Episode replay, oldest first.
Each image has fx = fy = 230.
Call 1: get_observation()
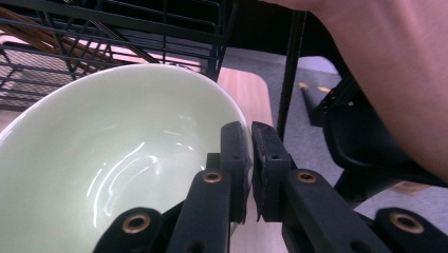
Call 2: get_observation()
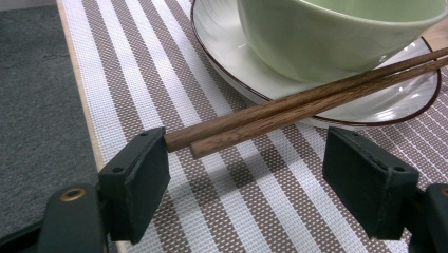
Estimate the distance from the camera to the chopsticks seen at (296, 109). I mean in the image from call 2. 112 millimeters
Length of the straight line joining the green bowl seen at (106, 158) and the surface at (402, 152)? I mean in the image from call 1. 293 millimeters
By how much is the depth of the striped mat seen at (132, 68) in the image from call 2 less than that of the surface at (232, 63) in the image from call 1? 1199 millimeters
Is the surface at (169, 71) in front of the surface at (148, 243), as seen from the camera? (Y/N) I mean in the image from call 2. N
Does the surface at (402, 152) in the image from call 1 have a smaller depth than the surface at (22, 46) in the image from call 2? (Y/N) Y
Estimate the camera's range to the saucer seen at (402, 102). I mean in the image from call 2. 147 millimeters
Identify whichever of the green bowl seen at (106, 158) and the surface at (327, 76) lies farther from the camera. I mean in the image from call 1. the surface at (327, 76)
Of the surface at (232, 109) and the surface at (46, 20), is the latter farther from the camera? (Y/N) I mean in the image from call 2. Y
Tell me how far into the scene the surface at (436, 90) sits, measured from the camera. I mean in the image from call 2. 144 millimeters
